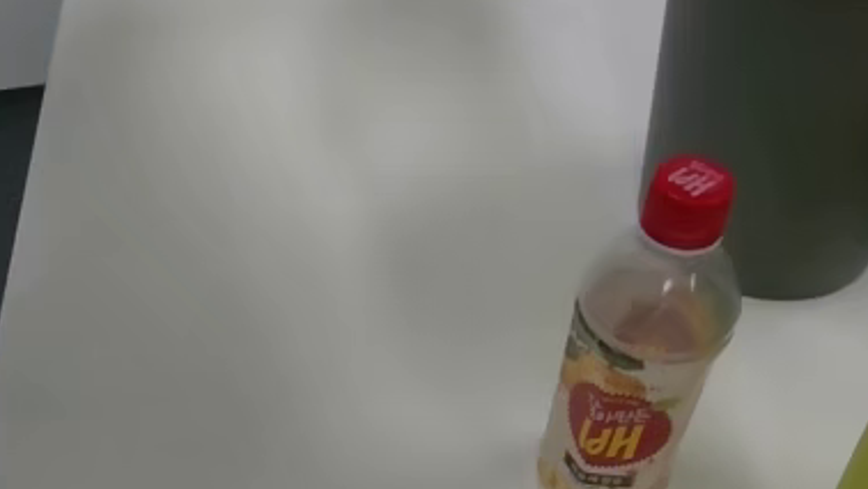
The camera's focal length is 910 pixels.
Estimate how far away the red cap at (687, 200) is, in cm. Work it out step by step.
Physical size ≈ 3.5 cm
Edge pixels: (673, 245), (702, 158)
Size in the image = √((702 - 673)² + (245 - 158)²) = 92 px
Depth = focal length · physical size / size in the image = 910 · 3.5 / 92 = 34.6 cm
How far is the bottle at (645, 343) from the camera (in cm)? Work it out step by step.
Physical size ≈ 5.8 cm
Edge pixels: (575, 313), (706, 369)
Size in the image = √((706 - 575)² + (369 - 313)²) = 142 px
Depth = focal length · physical size / size in the image = 910 · 5.8 / 142 = 37.2 cm
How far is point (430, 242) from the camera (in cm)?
62.6
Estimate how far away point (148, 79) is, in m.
0.766
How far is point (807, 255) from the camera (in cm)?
53.8
